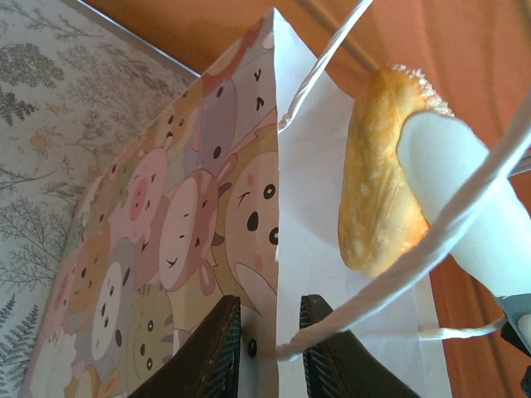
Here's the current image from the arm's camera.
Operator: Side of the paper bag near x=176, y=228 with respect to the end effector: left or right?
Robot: Left, as far as I can tell.
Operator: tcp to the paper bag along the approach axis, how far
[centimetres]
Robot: Still 5.4cm.
